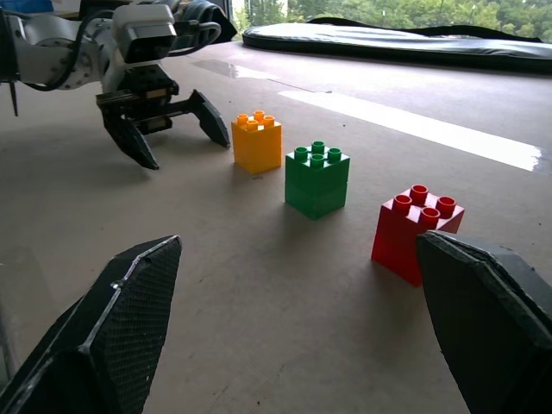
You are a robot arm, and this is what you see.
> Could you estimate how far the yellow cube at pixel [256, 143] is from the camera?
10.9 inches
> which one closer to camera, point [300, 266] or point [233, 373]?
point [233, 373]
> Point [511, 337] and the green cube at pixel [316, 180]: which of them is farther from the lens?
the green cube at pixel [316, 180]
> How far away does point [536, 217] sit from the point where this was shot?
9.0 inches
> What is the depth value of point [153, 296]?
3.1 inches
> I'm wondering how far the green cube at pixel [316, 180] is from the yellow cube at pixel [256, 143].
3.2 inches
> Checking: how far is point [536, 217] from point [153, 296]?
10.1 inches
